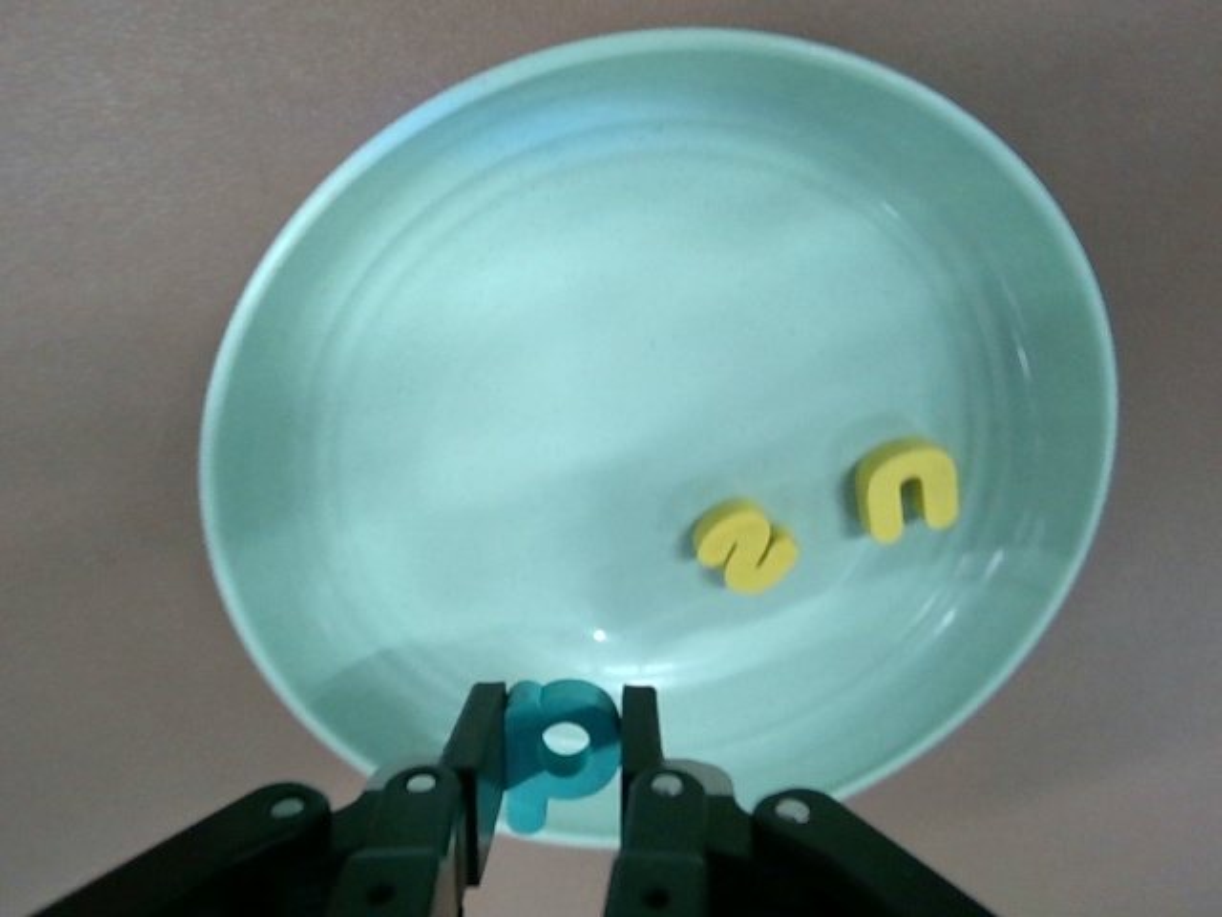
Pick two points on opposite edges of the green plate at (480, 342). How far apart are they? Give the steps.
Actual size ≈ 18.8 cm
Opposite edges: (211, 373), (1113, 449)
Size in pixels = √((1113 − 211)² + (449 − 373)²) = 905 px
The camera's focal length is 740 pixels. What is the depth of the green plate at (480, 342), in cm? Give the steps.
Distance = focal length × actual size ÷ size in pixels = 740 × 18.8 ÷ 905 = 15.4 cm
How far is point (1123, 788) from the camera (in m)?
0.254
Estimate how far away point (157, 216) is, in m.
0.151
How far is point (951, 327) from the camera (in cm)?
16.7
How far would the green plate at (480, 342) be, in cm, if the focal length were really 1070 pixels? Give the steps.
Distance = focal length × actual size ÷ size in pixels = 1070 × 18.8 ÷ 905 = 22.2 cm
